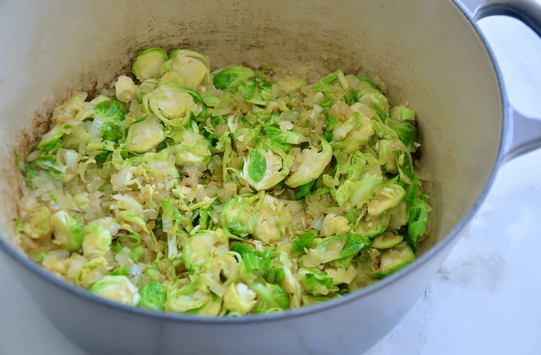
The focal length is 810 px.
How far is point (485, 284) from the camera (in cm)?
45.0
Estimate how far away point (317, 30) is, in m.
0.50
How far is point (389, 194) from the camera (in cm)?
44.0
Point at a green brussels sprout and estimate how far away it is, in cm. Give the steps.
Position in the image: (335, 249)
Edge pixels: (301, 260), (368, 238)
Span in pixels = sqrt((368 - 301)^2 + (260 - 238)^2) = 71 px
True span: about 3.7 cm
Depth = focal length * true span / span in pixels = 810 * 3.7 / 71 = 42.2 cm
